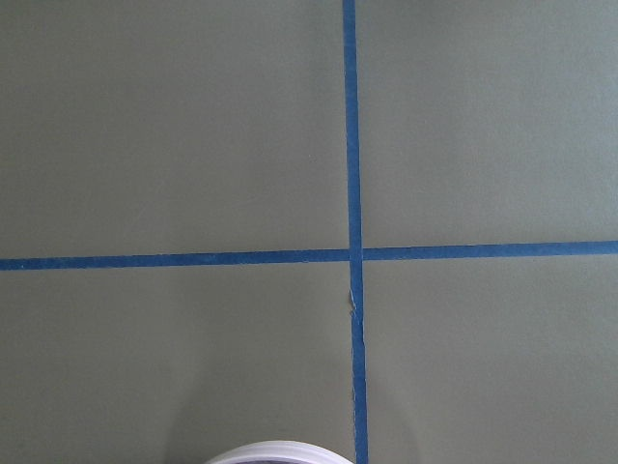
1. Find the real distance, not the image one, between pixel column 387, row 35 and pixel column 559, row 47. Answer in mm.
Just about 136 mm.
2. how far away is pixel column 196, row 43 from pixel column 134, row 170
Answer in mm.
Roughly 122 mm in a straight line.
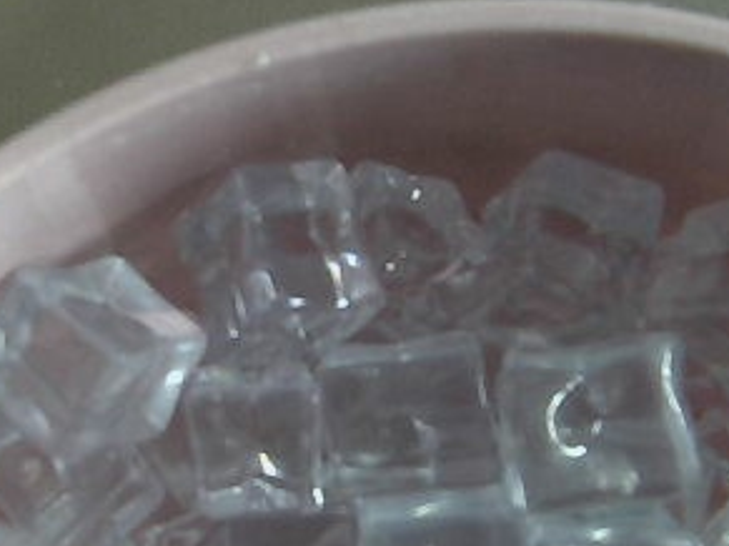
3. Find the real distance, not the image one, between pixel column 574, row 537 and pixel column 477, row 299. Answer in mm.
Just about 36 mm.
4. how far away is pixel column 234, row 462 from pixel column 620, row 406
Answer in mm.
Roughly 55 mm in a straight line.
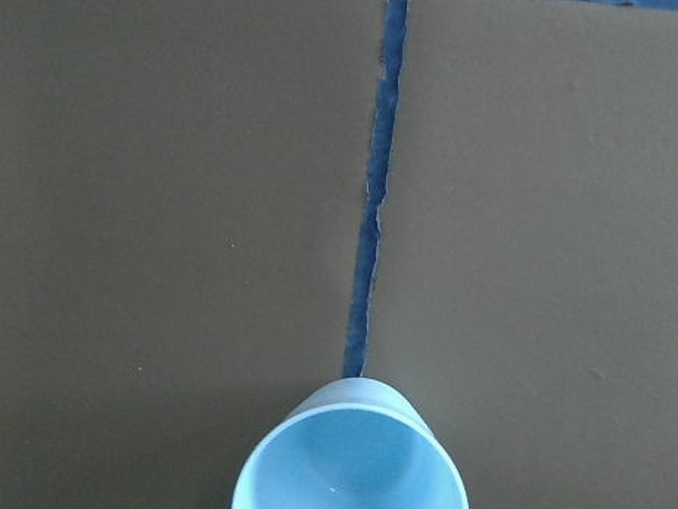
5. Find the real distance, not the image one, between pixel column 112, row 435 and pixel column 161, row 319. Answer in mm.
Just about 57 mm.
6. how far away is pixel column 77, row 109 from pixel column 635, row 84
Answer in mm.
Roughly 242 mm in a straight line.
